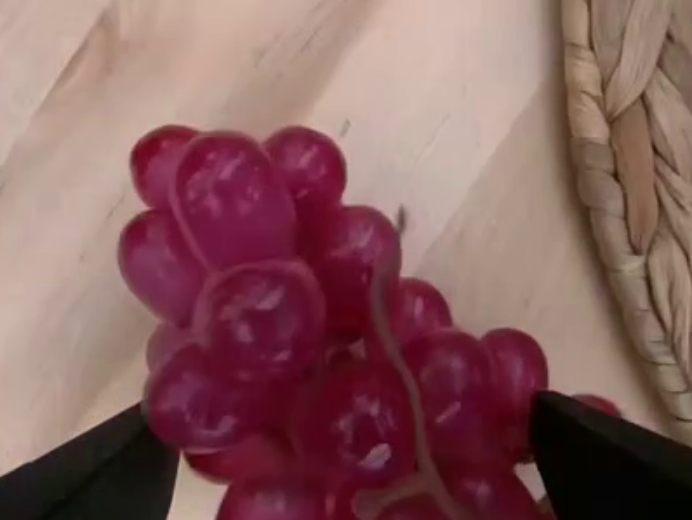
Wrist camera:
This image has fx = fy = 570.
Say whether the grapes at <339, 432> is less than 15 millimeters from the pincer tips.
no

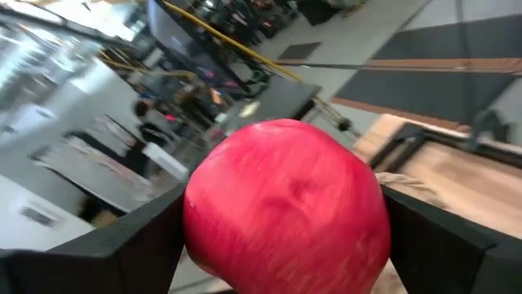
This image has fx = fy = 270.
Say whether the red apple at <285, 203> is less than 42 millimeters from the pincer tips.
yes

